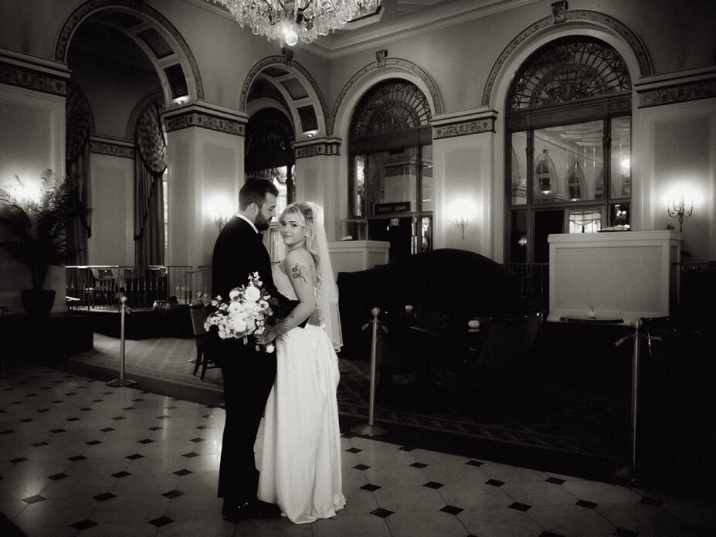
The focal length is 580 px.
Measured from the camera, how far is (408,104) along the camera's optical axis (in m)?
13.6

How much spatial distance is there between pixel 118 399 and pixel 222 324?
4.11m

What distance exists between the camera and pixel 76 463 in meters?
4.28

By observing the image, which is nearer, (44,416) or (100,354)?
(44,416)

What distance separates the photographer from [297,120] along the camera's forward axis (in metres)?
14.9

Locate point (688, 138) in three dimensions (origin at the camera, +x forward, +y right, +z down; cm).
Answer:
(980, 563, -221)

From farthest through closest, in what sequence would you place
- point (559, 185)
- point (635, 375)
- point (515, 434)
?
point (559, 185) → point (515, 434) → point (635, 375)

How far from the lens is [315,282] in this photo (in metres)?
3.25

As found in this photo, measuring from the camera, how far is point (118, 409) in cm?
593

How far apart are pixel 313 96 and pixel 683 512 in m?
12.7

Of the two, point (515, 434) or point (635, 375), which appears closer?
point (635, 375)

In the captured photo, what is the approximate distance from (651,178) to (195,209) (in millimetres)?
8679

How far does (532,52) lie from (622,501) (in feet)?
33.0

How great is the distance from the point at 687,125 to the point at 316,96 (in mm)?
8179

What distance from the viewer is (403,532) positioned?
122 inches

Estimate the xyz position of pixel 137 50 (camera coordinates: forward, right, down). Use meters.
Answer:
(14.49, -5.43, -5.37)

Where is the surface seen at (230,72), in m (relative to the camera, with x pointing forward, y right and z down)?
(12.45, -2.71, -4.17)

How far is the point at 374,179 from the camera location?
46.7ft

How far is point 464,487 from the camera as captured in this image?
378cm

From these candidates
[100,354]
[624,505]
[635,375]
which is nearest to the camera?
[624,505]

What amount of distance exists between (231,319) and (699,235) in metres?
9.33

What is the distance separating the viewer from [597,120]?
11.1 m

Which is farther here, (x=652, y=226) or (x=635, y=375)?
(x=652, y=226)
